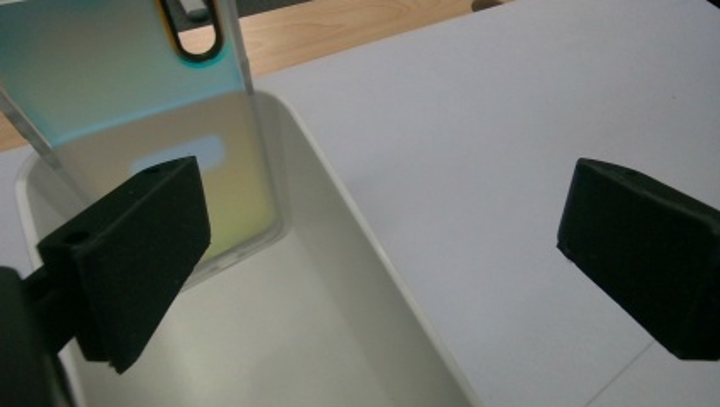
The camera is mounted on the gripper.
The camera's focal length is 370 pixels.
Operator: Depth reading at pixel (180, 385)? Measure in millimetres.
Robot: It's 177 mm away.
Operator: Point to the shiny phone case, then give the depth in millimetres. Don't guess: give missing if it isn't shown.
Robot: (160, 136), 146 mm
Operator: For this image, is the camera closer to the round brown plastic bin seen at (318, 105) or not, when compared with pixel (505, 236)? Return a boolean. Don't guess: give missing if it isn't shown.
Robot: missing
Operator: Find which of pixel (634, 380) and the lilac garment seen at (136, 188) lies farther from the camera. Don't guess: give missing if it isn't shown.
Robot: missing
